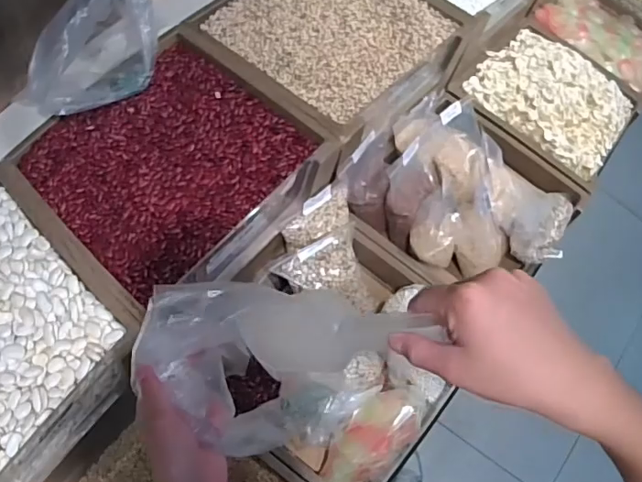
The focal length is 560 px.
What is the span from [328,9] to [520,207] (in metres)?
0.452

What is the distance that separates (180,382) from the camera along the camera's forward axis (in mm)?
475

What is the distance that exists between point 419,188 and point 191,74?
0.394 metres

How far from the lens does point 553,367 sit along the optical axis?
0.323 meters

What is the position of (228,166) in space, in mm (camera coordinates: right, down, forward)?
(-123, -97, 727)

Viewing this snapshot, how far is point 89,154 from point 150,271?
192 mm

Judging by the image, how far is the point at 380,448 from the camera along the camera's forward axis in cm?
69.6

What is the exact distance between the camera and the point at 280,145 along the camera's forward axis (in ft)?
2.443

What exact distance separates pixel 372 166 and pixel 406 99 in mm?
121

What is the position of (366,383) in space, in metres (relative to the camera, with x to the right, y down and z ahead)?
(0.060, 0.198, 0.760)

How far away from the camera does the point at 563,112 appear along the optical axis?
99.4 centimetres

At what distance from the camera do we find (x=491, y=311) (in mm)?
325

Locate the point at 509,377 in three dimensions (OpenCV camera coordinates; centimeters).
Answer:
(11.5, 8.5, 32.6)

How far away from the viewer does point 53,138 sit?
2.299 ft

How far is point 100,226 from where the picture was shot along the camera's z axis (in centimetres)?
65.5

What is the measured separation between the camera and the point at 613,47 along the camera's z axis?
1167 mm
